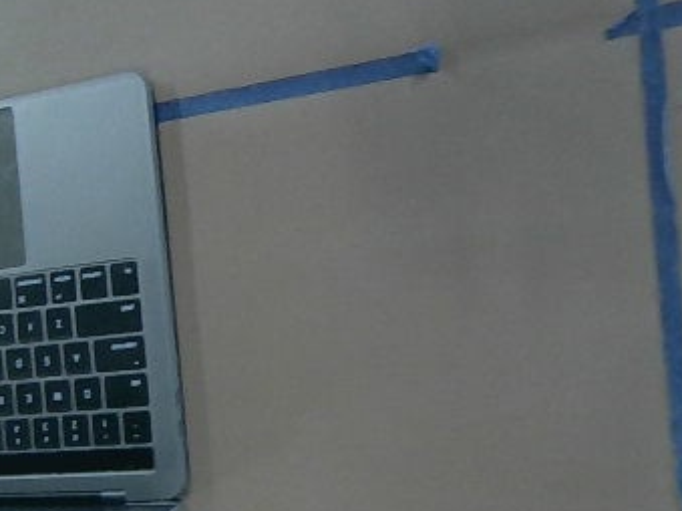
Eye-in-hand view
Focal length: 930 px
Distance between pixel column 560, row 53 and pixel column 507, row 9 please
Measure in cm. 3.1 cm.
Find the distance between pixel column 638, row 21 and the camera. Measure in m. 0.382 m.
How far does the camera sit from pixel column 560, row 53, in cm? 39.5 cm.
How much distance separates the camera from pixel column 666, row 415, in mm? 366 mm.
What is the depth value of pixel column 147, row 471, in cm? 46.0 cm.
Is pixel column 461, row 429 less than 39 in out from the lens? Yes.
